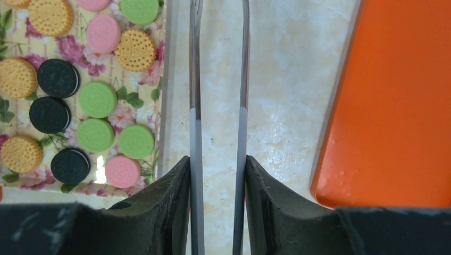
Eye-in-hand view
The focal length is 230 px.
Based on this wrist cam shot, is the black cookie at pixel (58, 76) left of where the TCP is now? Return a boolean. True
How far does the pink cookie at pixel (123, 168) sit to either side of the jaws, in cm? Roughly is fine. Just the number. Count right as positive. -13
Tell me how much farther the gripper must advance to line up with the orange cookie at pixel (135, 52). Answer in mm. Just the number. 163
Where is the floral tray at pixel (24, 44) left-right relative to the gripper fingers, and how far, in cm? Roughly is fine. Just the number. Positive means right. -24
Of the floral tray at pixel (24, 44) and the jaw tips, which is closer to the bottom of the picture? The jaw tips
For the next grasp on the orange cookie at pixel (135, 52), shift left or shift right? left
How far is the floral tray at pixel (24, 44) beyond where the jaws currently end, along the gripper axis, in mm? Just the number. 179
